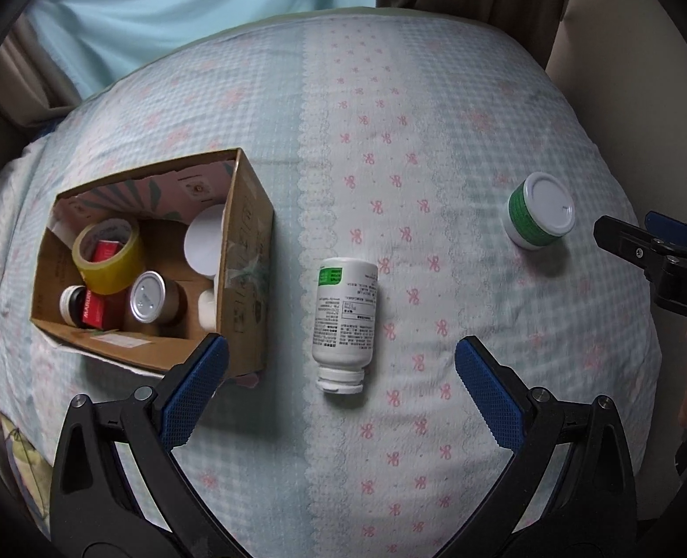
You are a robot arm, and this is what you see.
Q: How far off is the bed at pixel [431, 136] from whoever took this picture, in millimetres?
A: ~279 millimetres.
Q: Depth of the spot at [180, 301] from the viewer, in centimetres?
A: ~24.2 centimetres.
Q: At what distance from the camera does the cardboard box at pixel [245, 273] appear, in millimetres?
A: ~190 millimetres.
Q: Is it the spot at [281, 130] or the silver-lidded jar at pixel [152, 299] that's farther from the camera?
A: The spot at [281, 130].
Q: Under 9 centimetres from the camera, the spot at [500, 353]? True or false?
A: False.
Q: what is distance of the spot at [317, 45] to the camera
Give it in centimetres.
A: ~33.9 centimetres.
